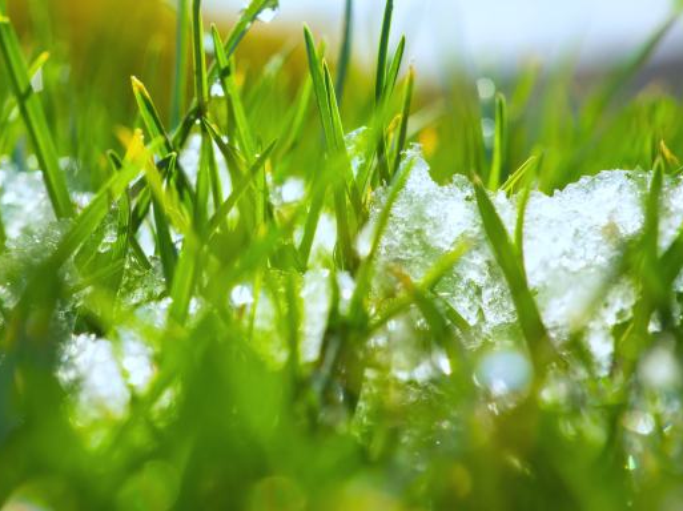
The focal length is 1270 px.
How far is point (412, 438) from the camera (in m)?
0.21
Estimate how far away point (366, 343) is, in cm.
23.2
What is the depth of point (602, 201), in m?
0.26
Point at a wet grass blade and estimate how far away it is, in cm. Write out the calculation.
Location: (514, 280)
Opposite edges: (477, 180), (546, 366)
Apparent size = sqrt((546 - 477)^2 + (366 - 180)^2) = 198 px
Physical size: about 3.6 cm
Depth = focal length * physical size / apparent size = 1270 * 3.6 / 198 = 23.1 cm
